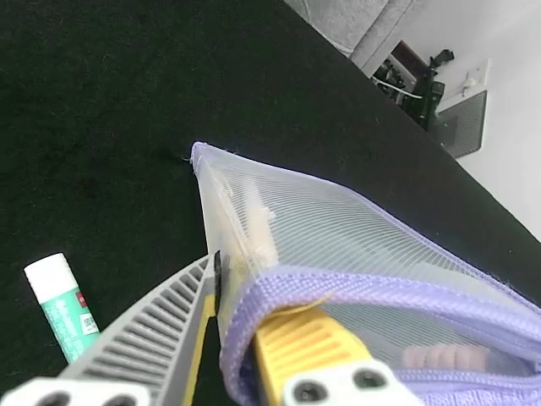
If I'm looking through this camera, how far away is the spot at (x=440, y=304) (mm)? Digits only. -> 115
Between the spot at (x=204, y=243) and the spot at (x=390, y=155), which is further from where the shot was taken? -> spot at (x=390, y=155)
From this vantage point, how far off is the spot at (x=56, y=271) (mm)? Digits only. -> 227
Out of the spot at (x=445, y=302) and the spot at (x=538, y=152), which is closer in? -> spot at (x=445, y=302)
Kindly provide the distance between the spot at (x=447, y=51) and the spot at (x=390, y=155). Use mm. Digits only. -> 1741
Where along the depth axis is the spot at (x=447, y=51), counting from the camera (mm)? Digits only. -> 1838
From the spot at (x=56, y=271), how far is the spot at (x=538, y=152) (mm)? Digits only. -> 1375
